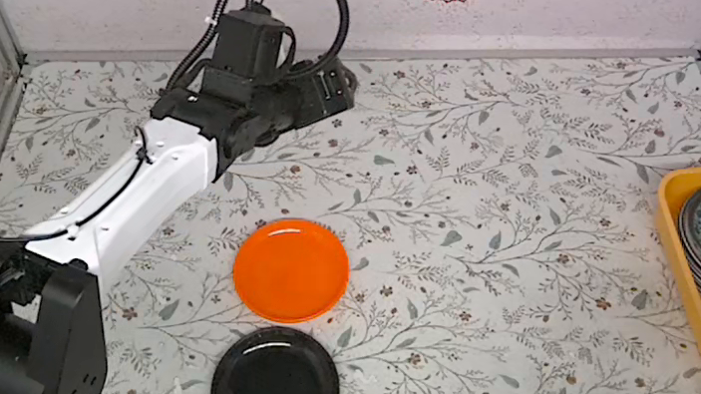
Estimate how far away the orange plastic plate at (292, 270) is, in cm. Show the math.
Physical span ≈ 15.0 cm
Edge pixels: (253, 231), (332, 310)
Span in the image = √((332 - 253)² + (310 - 231)²) = 112 px
Focal length ≈ 740 px
Distance from the camera = focal length · physical span / span in the image = 740 · 15.0 / 112 = 99.1 cm
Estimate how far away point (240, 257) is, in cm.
99.4
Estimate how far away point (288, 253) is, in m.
0.998
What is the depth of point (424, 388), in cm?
88.6
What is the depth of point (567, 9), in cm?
123.7
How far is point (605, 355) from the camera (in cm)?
91.8
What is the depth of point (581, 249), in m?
1.013
